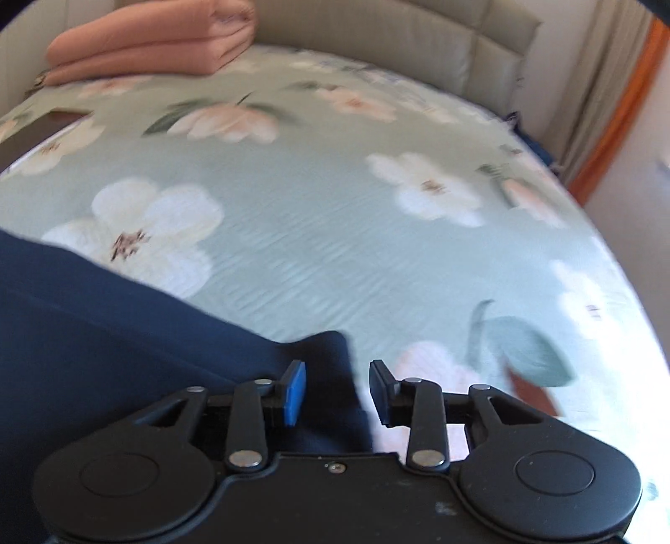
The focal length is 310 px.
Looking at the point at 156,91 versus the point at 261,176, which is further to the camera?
the point at 156,91

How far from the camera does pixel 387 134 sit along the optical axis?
544 millimetres

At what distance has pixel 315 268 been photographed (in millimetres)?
276

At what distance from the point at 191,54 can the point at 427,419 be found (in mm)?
876

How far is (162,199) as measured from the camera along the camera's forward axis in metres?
0.279

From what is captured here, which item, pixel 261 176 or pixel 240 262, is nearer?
pixel 240 262

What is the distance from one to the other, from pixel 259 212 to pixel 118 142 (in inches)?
11.03

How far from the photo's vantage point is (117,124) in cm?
36.1

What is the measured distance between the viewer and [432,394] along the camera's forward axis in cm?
8.7

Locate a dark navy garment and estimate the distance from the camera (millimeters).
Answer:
(104,334), 131 millimeters

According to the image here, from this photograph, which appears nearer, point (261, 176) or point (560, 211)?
point (261, 176)

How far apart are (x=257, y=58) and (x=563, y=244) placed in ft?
3.310

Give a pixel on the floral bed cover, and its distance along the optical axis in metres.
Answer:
(335,234), 0.313 metres

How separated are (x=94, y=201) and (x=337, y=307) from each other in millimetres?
291

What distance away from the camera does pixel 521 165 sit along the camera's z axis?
75.0 cm

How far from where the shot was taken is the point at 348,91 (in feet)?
2.262

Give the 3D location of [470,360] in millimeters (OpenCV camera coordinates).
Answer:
(119, 61, 260)

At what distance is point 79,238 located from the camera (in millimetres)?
221

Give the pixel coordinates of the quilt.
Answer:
[159,37]

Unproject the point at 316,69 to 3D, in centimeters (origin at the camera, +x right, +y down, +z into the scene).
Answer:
(-7.1, -70.6, 79.4)
